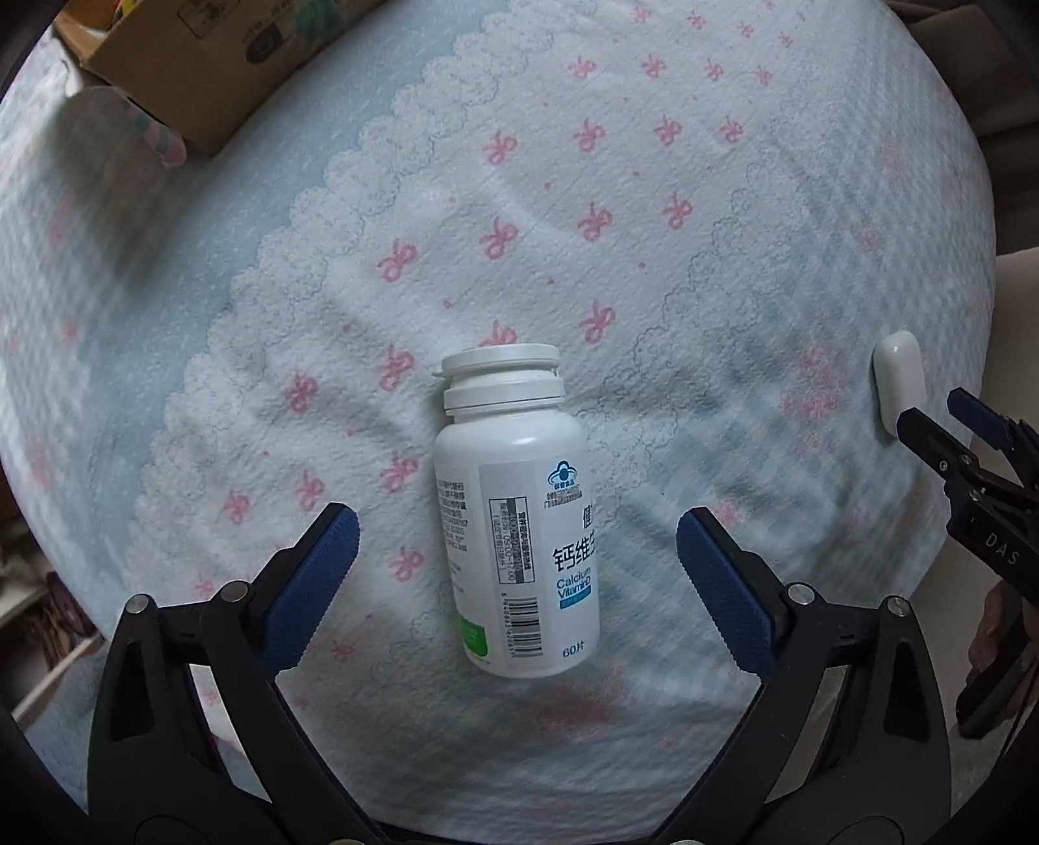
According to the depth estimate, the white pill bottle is 10.4 cm from the camera.
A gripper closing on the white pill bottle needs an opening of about 4.5 cm.
